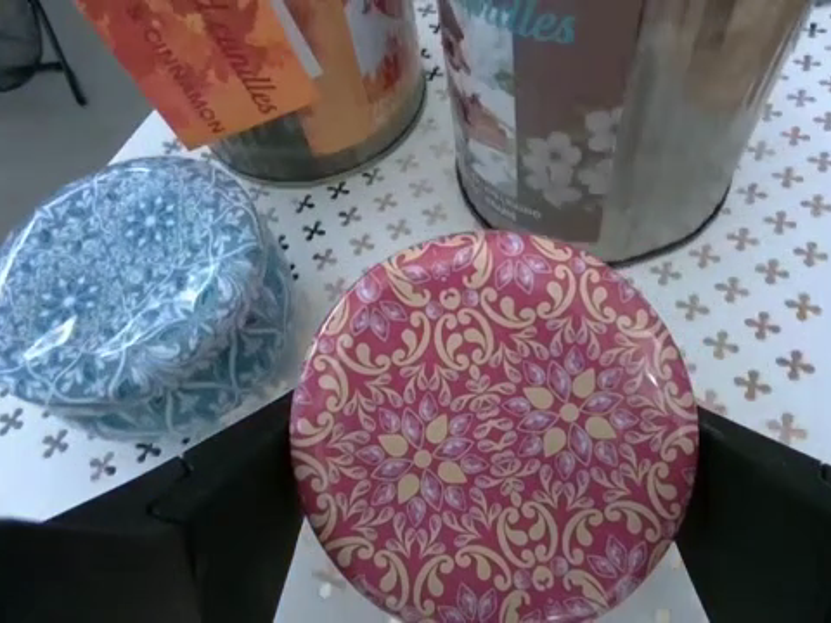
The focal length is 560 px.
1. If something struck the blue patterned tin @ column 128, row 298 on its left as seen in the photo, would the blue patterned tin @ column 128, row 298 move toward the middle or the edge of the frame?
the middle
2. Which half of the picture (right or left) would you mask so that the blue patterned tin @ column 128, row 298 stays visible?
right
